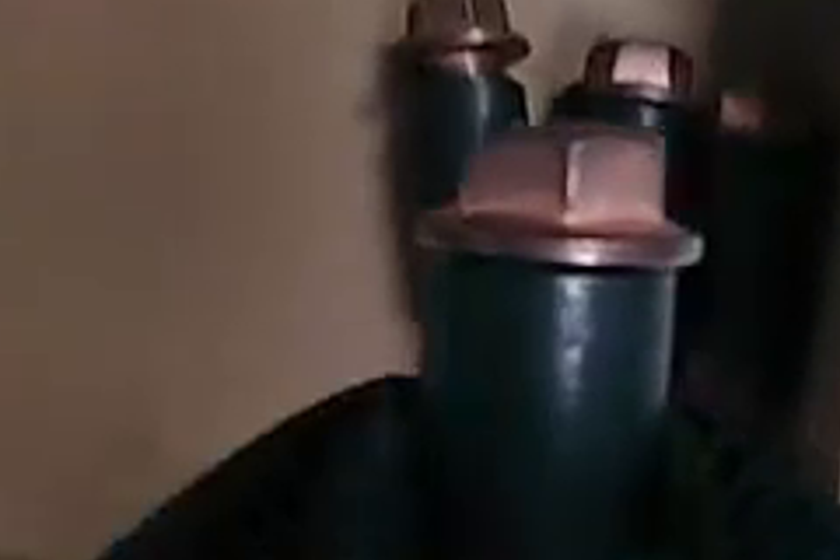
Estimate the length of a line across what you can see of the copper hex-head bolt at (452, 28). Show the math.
Physical size ≈ 1.6 cm
Edge pixels: (407, 28), (512, 28)
Apparent size = 512 - 407 = 105 px
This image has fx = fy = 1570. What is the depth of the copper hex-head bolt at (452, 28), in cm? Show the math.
Depth = focal length × physical size / apparent size = 1570 × 1.6 / 105 = 23.9 cm
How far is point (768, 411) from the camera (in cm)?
22.5
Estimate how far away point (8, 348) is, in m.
0.25
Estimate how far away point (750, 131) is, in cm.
22.6
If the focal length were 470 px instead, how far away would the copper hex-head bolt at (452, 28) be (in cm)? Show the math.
Depth = focal length × physical size / apparent size = 470 × 1.6 / 105 = 7.2 cm
